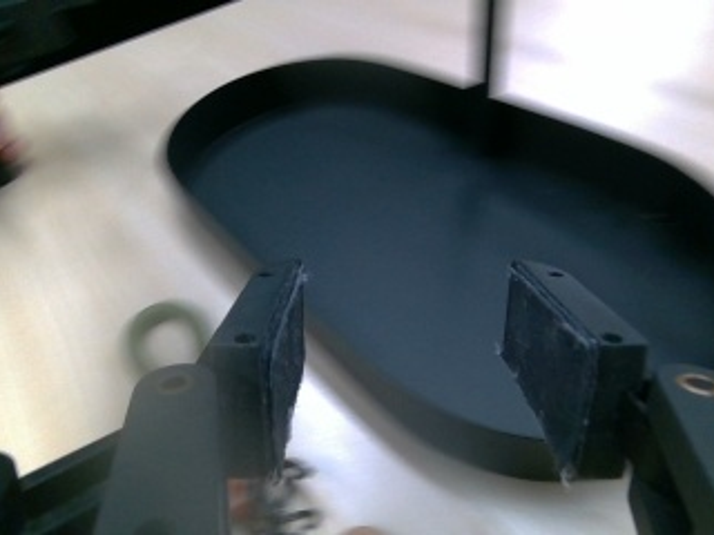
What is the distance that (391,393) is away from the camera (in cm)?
15.3

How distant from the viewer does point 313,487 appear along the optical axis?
0.156 metres

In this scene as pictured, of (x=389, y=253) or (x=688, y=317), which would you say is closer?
(x=688, y=317)

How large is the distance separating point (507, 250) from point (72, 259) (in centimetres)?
21.6

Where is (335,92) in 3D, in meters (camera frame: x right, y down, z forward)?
(-0.014, -0.117, 0.323)

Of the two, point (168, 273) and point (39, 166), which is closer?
point (168, 273)

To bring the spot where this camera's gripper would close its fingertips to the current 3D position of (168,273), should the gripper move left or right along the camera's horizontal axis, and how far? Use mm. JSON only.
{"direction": "left", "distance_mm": 101}

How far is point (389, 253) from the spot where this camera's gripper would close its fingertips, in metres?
0.110

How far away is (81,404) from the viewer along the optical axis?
187mm

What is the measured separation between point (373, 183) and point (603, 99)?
0.158m

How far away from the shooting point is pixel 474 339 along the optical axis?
183 millimetres

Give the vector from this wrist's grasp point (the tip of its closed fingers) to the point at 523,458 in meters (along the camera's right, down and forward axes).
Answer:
(0.038, 0.048, 0.026)

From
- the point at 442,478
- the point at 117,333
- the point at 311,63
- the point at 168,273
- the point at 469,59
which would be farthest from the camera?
the point at 469,59

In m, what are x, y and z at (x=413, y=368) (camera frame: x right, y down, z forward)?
(0.021, 0.037, 0.178)

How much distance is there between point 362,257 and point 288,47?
10.80 inches

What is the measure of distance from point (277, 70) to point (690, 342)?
0.271m

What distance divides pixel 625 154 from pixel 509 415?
0.126 meters

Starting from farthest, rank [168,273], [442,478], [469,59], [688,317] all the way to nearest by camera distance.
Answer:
1. [469,59]
2. [168,273]
3. [688,317]
4. [442,478]

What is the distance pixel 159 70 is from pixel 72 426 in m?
0.336

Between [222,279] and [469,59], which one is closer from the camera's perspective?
[222,279]

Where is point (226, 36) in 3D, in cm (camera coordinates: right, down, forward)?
(-12.2, -21.7, 45.5)

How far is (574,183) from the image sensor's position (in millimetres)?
233

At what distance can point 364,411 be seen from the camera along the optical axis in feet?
0.559

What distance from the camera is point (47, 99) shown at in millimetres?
403

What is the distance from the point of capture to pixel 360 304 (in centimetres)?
20.3

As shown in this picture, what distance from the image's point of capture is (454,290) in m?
0.200

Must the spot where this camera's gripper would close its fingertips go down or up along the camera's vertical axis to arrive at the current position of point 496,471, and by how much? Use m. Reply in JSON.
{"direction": "down", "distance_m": 0.057}
